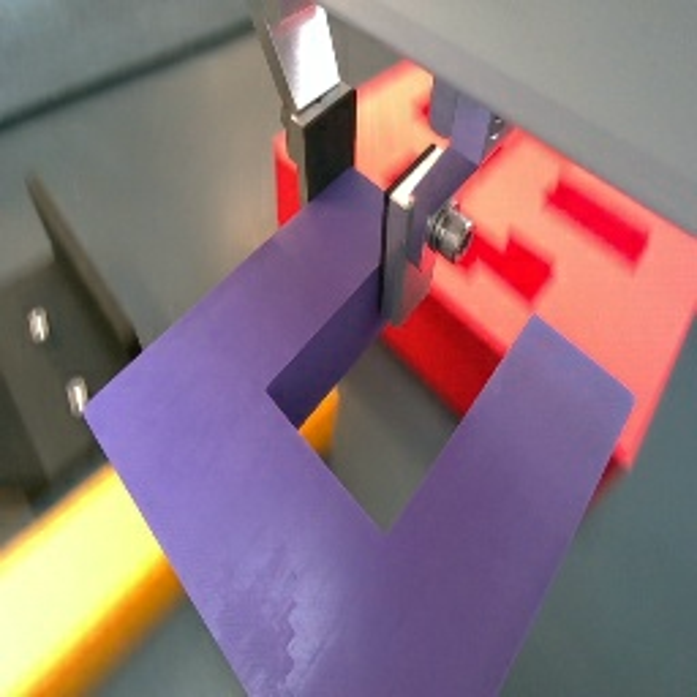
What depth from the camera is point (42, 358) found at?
23.6 centimetres

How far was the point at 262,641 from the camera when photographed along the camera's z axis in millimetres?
90

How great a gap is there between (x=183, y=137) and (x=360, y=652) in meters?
0.35

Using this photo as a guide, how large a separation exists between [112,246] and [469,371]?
244mm

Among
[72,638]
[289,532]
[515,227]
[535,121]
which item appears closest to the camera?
[535,121]

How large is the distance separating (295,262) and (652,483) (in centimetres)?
22.5

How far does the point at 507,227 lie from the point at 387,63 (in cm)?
26.0

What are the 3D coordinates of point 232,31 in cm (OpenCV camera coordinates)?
(-11.6, -25.6, 45.3)

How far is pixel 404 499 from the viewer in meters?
0.22

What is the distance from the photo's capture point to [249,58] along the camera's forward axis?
43.4 centimetres

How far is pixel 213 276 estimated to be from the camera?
0.29 metres

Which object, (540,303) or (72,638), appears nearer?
(72,638)

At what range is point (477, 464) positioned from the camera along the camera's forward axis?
10.9 centimetres

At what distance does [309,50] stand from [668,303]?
0.21 meters

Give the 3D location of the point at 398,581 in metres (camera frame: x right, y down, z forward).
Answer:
(0.013, 0.039, 0.095)

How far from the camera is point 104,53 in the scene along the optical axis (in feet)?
1.26

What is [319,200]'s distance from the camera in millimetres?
153

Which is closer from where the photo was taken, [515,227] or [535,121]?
[535,121]

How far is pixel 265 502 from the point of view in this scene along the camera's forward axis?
0.338ft

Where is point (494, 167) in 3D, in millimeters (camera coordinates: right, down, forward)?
(107, -94, 295)

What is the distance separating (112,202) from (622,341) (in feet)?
1.10

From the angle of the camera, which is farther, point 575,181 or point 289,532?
point 575,181

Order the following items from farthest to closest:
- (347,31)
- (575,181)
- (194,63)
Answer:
1. (347,31)
2. (194,63)
3. (575,181)
